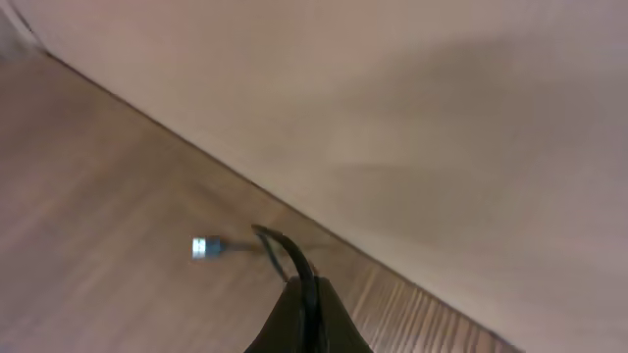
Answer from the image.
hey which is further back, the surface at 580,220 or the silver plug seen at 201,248 The silver plug seen at 201,248 is further away.
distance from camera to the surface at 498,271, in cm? About 24.0 cm from the camera.
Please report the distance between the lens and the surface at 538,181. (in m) Its depth is about 0.160 m.
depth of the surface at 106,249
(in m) It's about 0.304 m away.
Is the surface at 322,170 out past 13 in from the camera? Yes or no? no
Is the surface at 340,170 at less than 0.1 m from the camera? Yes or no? no
